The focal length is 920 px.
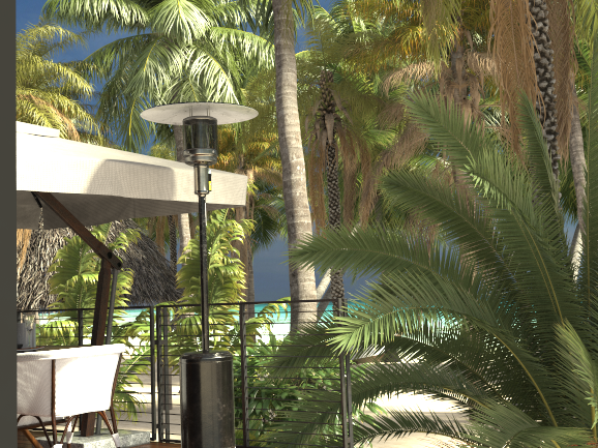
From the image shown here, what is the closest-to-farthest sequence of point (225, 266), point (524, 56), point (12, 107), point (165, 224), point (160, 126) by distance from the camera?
1. point (12, 107)
2. point (524, 56)
3. point (225, 266)
4. point (160, 126)
5. point (165, 224)

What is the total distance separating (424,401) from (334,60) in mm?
9520

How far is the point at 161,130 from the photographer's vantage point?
3350 centimetres

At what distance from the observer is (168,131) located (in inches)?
1309

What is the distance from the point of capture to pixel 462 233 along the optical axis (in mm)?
7973

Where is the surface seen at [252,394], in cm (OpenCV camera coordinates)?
(-59, 220, 1203)

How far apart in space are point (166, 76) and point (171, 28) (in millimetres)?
1820

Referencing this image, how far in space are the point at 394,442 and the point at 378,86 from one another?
16.3 meters

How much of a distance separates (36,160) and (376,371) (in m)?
2.91

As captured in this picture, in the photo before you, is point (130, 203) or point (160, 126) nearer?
point (130, 203)

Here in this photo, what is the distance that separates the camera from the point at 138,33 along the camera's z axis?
32884 millimetres

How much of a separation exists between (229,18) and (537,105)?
2329 centimetres

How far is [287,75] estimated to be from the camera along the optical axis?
563 inches

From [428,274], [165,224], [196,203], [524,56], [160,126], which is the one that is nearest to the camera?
[196,203]

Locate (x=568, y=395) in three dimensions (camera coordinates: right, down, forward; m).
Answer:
(1.97, 1.25, 6.64)

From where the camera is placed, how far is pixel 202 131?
18.0 ft

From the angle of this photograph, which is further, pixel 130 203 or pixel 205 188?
pixel 130 203

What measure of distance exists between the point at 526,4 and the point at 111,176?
506 cm

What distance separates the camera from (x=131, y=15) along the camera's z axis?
3124 cm

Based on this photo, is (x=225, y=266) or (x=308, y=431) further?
(x=225, y=266)

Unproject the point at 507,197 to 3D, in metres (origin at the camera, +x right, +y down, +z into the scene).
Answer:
(1.39, -0.18, 6.02)

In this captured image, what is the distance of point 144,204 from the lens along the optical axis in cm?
719

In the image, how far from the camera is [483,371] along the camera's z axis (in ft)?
24.6
